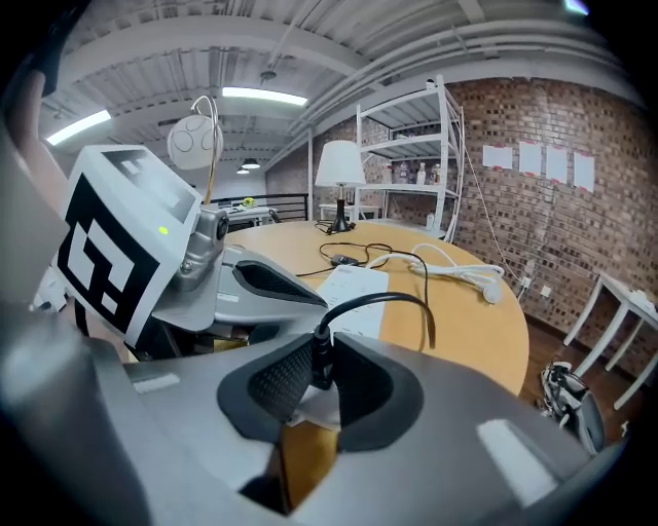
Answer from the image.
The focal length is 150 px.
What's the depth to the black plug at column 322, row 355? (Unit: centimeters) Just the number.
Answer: 9.6
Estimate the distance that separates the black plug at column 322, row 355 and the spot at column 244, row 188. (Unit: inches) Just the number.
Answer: 226.1
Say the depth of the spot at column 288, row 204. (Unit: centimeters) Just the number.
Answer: 338.0
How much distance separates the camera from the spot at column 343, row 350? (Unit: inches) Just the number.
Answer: 3.4
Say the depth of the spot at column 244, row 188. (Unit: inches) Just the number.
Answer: 176.4
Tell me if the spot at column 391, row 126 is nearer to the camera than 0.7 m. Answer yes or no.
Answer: no
